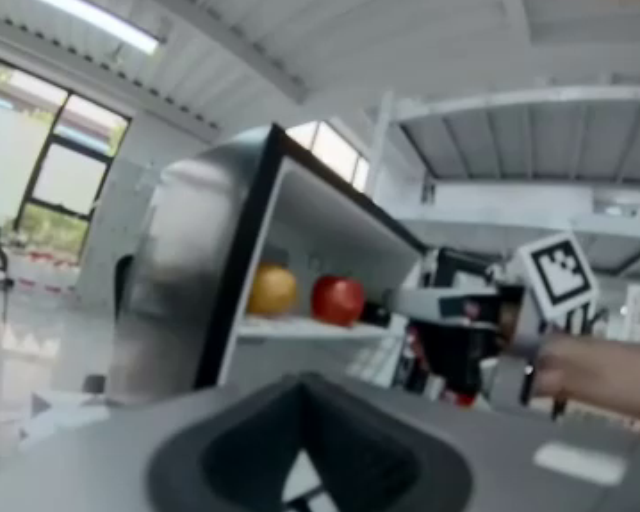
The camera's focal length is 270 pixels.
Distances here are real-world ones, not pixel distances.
**Question:** How far is the spot at pixel (196,200) from the spot at pixel (327,195)?
**Answer:** It's about 14.5 centimeters.

**Question:** How far does the camera sit from the spot at pixel (200,352)?
**Answer:** Approximately 19.6 centimeters.

**Question:** Which of the spot at pixel (327,195) or the spot at pixel (47,256) is the shorter distance from the camera?
**Answer:** The spot at pixel (327,195) is closer.

